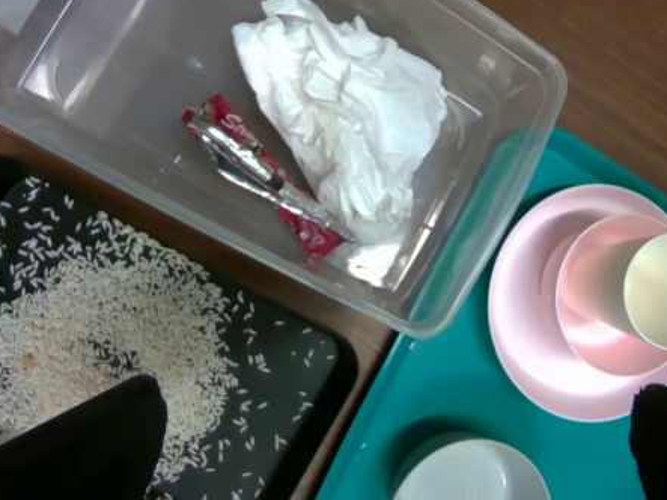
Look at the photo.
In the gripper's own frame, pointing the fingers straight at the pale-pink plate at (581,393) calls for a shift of 14.6 centimetres right and 22.0 centimetres down.
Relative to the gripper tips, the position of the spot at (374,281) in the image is higher.
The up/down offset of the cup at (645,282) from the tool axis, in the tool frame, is 10.2 centimetres down.
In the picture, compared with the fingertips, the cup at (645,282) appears higher.
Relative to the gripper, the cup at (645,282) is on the right.
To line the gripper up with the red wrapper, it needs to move 5.7 centimetres left.
